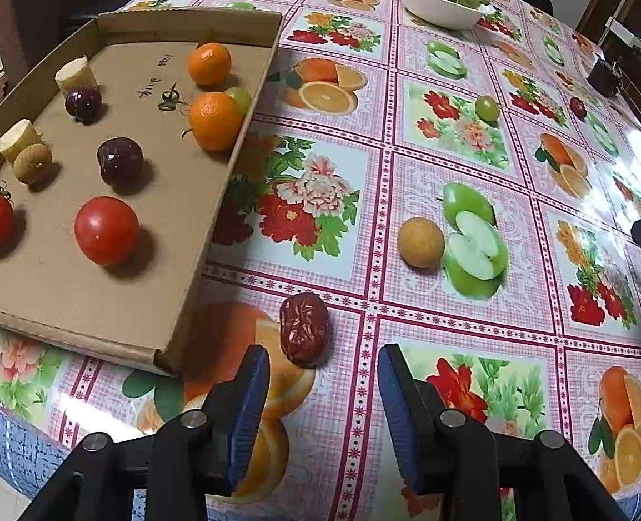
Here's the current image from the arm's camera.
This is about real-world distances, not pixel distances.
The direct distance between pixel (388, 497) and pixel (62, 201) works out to 23 centimetres.
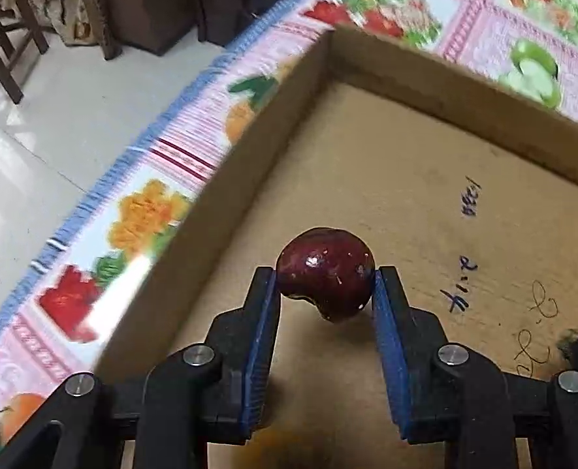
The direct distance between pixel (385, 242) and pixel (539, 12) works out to 27 centimetres.
